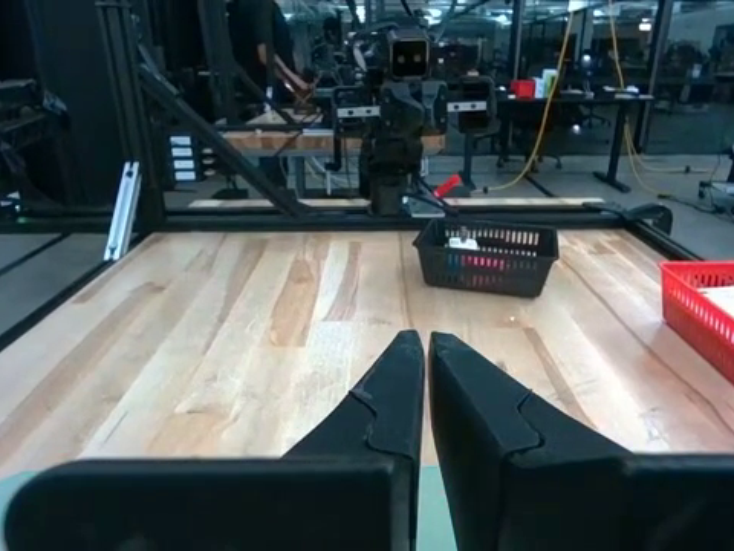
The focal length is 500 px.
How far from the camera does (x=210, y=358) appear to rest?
44.3 cm

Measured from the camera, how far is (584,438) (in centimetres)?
6.2

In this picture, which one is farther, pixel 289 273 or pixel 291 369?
pixel 289 273

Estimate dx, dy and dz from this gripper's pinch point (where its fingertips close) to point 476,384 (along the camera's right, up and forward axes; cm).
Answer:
(0.3, 0.1, -3.0)

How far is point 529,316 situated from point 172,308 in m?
0.37

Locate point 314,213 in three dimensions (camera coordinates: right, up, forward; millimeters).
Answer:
(-80, 95, 770)

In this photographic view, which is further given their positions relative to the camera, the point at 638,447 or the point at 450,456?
the point at 638,447

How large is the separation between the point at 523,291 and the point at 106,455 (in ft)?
1.34

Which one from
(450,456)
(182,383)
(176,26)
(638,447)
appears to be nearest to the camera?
(450,456)

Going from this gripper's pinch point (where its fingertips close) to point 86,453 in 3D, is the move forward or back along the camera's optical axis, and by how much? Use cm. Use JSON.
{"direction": "forward", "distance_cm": 23.0}

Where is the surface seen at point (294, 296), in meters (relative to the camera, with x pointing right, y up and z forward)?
(-0.080, -0.022, 0.554)

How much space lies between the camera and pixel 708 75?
402.2 cm

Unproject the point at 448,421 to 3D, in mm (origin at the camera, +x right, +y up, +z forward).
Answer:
(14, -25, 86)

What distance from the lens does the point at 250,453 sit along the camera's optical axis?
1.098 ft

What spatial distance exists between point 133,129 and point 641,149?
191.74 inches

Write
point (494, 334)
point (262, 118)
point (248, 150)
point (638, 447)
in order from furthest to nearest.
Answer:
point (262, 118) → point (248, 150) → point (494, 334) → point (638, 447)

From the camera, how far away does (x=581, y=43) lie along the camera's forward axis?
418.3 cm

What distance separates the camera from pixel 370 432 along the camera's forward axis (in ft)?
0.21

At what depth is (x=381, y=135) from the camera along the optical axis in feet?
2.24

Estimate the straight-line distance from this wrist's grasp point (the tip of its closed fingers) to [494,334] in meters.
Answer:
0.38

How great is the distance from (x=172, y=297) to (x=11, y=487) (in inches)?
10.43

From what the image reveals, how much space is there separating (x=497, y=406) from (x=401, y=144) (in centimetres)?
65.1

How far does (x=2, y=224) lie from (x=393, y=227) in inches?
23.23

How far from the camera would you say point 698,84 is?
409.1 centimetres

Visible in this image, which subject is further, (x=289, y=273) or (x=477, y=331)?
(x=289, y=273)

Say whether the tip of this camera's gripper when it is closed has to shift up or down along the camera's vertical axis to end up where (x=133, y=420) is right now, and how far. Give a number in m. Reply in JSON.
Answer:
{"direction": "down", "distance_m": 0.087}

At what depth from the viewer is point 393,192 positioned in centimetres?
74.2
